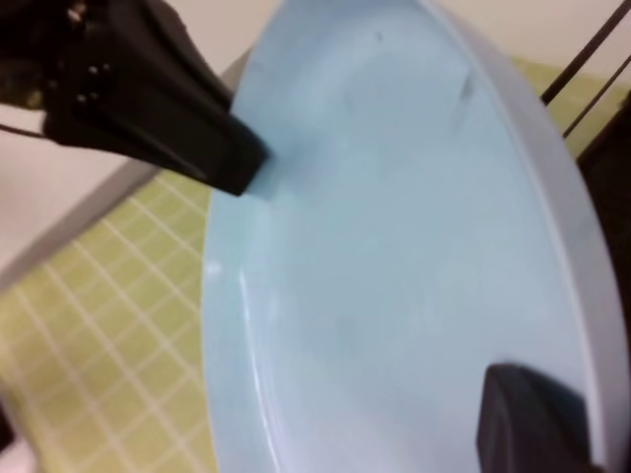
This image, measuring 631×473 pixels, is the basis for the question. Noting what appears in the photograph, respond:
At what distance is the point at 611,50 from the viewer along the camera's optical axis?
0.550 meters

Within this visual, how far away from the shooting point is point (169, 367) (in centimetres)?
54.1

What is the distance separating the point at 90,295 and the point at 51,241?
13.9cm

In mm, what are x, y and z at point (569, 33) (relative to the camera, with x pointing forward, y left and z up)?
(570, -249, 209)

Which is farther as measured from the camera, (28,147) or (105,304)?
(28,147)

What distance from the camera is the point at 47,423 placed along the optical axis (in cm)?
54.9

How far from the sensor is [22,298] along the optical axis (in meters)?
0.669

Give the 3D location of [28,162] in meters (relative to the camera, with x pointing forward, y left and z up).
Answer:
(0.836, 0.383, 0.127)

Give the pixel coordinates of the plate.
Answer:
[375, 246]

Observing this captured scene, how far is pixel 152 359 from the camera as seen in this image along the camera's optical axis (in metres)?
0.553

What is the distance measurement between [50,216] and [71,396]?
0.274 meters

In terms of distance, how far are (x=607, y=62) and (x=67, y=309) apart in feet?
1.916

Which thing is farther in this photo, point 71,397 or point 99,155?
point 99,155

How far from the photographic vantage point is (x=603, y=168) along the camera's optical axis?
50.4 cm

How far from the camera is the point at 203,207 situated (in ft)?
2.152

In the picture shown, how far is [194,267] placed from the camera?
606 millimetres

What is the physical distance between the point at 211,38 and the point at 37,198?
0.330 m
